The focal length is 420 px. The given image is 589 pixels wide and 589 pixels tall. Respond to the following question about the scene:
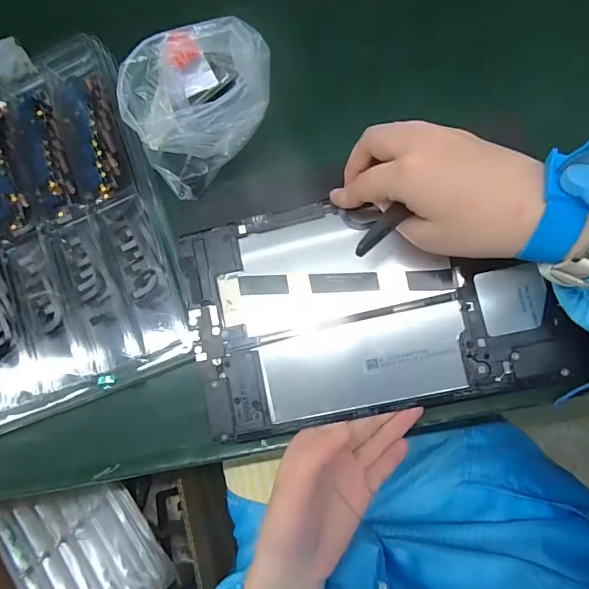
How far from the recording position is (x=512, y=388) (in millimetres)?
262

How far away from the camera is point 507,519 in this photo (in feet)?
1.137

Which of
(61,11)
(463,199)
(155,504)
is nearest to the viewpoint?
(463,199)

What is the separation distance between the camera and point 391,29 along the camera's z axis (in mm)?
343

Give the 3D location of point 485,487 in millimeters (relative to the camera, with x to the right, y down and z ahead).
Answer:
(174, 176, 371)

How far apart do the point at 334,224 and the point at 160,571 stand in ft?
1.692

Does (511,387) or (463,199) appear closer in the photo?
(463,199)

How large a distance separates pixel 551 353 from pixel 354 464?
0.144 meters

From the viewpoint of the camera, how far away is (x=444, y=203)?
220 mm

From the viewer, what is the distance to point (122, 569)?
543 millimetres

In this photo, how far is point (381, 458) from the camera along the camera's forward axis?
0.277 metres

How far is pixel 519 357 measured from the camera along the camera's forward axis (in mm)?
261

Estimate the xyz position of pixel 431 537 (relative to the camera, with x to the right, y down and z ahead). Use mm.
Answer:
(115, 204, 338)

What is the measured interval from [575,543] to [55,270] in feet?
1.555

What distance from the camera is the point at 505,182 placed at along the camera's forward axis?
0.688 feet

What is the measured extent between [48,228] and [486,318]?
13.21 inches

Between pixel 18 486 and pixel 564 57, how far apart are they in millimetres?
545

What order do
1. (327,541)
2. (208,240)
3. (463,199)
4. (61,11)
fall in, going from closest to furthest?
(463,199) → (327,541) → (208,240) → (61,11)

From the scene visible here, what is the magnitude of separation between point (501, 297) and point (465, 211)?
0.276 ft

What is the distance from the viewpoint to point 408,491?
0.381 m

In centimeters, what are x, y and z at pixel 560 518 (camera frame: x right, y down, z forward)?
(22.6, 19.1, 34.3)

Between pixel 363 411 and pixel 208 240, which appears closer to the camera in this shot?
pixel 363 411
